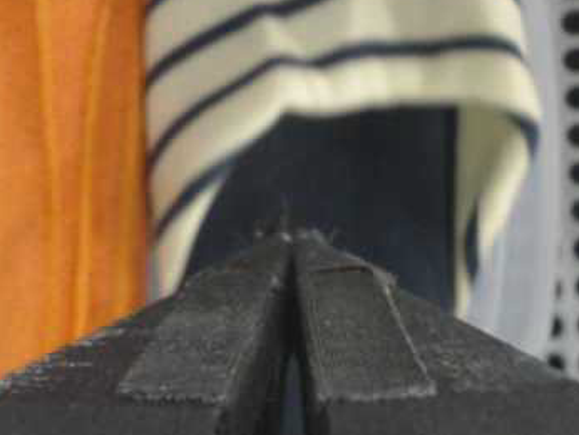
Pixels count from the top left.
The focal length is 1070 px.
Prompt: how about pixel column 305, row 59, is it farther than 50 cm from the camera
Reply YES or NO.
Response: NO.

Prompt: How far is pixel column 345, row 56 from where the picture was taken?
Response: 25.3 cm.

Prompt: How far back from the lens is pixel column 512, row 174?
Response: 26.6 cm.

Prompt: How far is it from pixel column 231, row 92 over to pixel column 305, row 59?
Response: 1.9 cm.

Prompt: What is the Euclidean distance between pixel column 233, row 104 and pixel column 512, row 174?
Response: 7.2 cm.

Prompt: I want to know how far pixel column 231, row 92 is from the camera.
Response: 25.6 cm.

